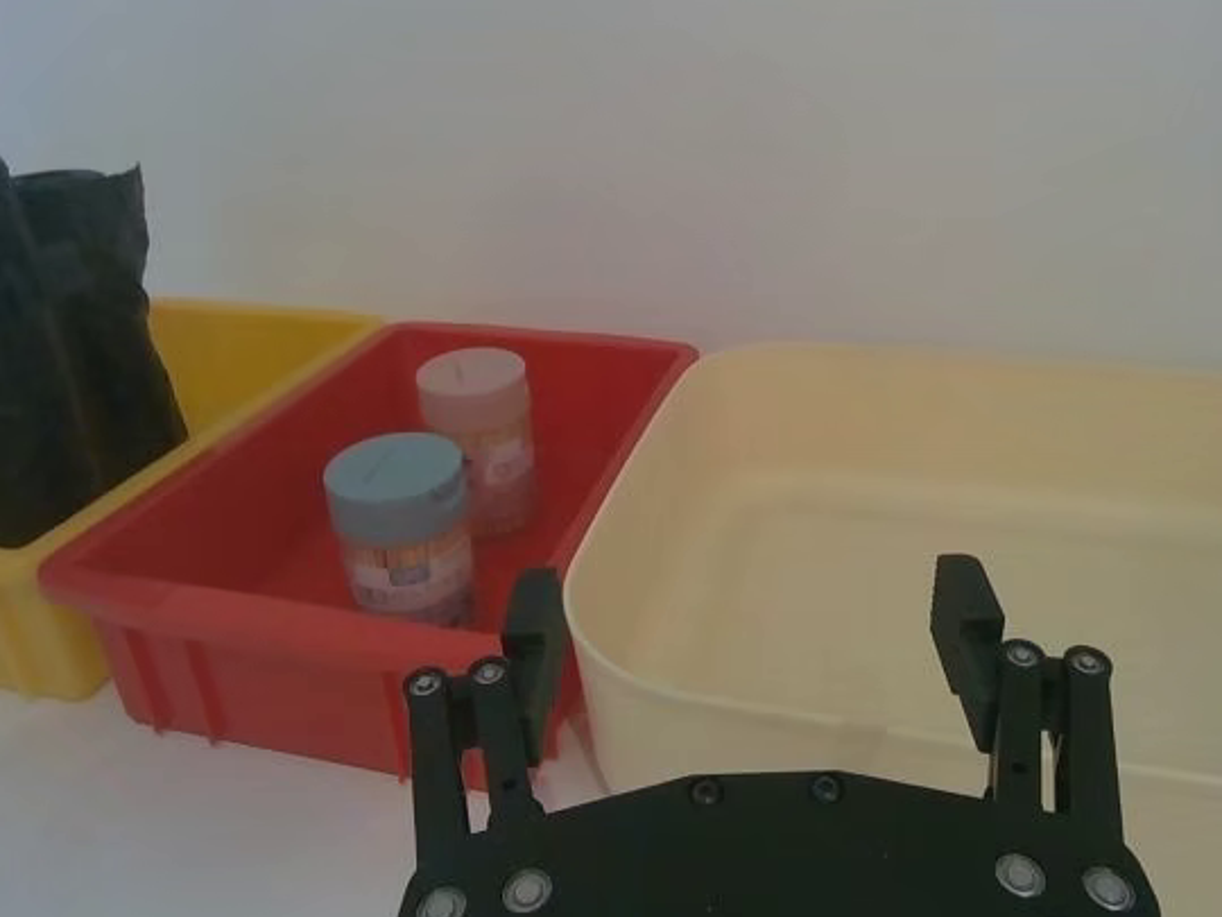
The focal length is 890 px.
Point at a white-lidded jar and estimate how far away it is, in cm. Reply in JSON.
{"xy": [471, 388], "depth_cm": 38.8}
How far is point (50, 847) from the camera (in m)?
0.278
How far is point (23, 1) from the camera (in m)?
0.535
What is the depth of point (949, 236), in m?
0.477
